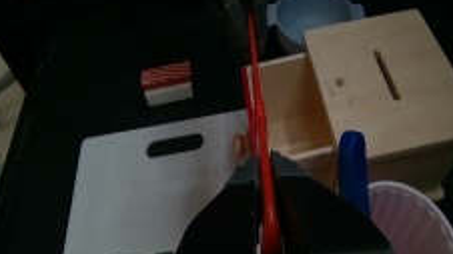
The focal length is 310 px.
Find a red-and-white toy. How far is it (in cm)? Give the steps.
Location: (169, 81)
Opposite edges: (143, 88), (190, 79)
Size in the image = √((190 - 143)² + (88 - 79)²) = 48 px
Physical size ≈ 7.2 cm
Distance from the camera = focal length × physical size / size in the image = 310 × 7.2 / 48 = 46.5 cm
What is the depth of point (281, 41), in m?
0.505
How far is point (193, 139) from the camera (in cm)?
45.2
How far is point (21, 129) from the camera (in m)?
0.473
